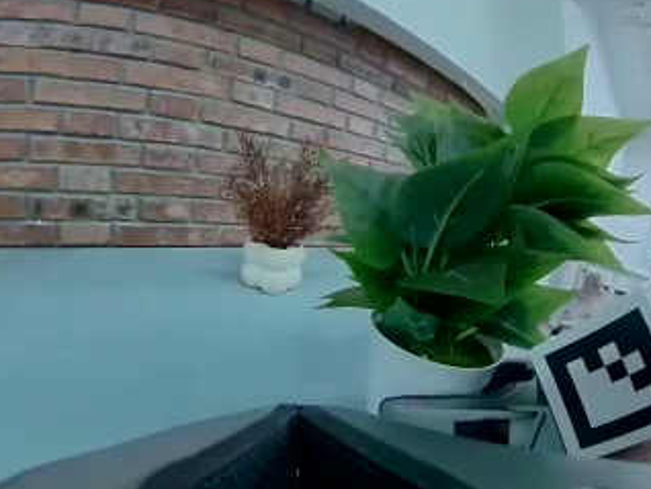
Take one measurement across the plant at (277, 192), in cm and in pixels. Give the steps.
Physical size ≈ 13.9 cm
Opposite edges: (269, 247), (282, 160)
Size in pixels = sqrt((282 - 269)^2 + (247 - 160)^2) = 88 px
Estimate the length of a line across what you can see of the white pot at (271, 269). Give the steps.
Physical size ≈ 9.8 cm
Opposite edges: (242, 266), (301, 271)
Size in pixels = sqrt((301 - 242)^2 + (271 - 266)^2) = 59 px
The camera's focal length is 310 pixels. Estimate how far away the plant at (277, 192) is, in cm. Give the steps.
Distance = focal length * physical size / size in pixels = 310 * 13.9 / 88 = 49.0 cm
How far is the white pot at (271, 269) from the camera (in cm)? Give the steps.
Distance = focal length * physical size / size in pixels = 310 * 9.8 / 59 = 51.5 cm
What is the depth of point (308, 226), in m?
0.490
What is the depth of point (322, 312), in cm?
46.4
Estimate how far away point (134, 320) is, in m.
0.353
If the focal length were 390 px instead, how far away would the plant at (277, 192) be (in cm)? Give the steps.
Distance = focal length * physical size / size in pixels = 390 * 13.9 / 88 = 61.6 cm
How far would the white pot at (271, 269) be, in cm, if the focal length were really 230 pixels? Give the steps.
Distance = focal length * physical size / size in pixels = 230 * 9.8 / 59 = 38.2 cm
